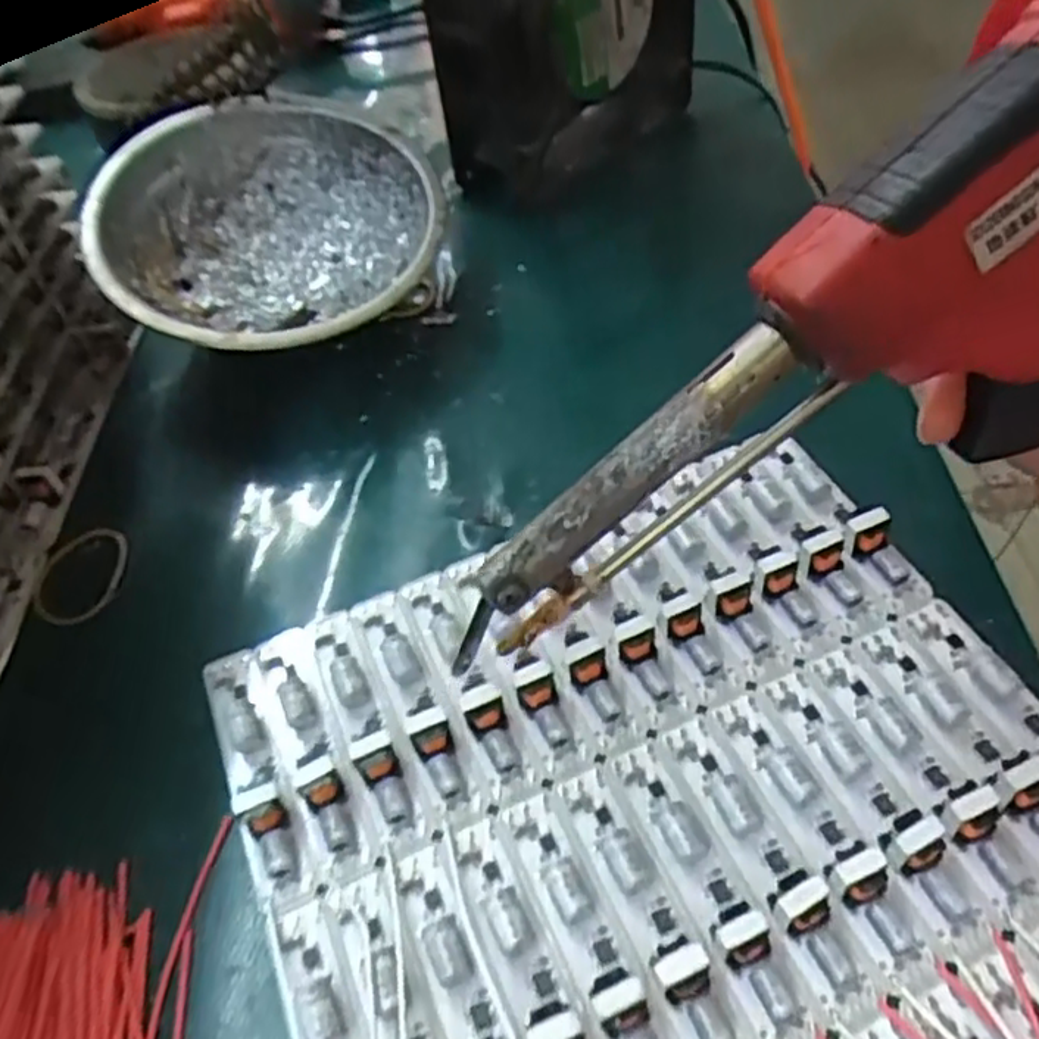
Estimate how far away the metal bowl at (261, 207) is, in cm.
34.5
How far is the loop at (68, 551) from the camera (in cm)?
28.5
